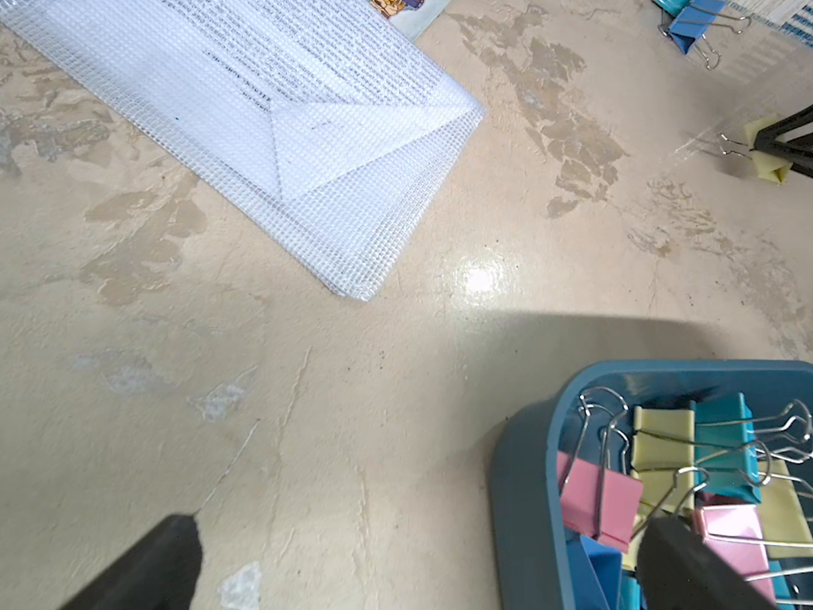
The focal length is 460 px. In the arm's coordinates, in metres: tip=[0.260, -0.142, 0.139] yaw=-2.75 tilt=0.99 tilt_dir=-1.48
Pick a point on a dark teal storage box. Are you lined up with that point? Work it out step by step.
Dark teal storage box: pixel (522, 518)
Spot straight below the gripper: (307, 528)
Gap right in the image ≈ 0.084 m
Gap up in the image ≈ 0.003 m
Image right, in the arm's axes = (cos(yaw), sin(yaw)) = (cos(-2.75), sin(-2.75)) = (-0.924, -0.382)
Image up, in the arm's axes = (-sin(yaw), cos(yaw)) = (0.382, -0.924)
Move = gap right × image right + gap up × image up = 0.084 × (-0.924, -0.382) + 0.003 × (0.382, -0.924) = (-0.076, -0.035) m
New position = tip + move = (0.260, -0.142) + (-0.076, -0.035) = (0.184, -0.177) m
Length of the move = √((-0.076)² + (-0.035)²) = 0.084 m
Lined up (within 0.02 m)? 0.084 ≥ 0.02, so no
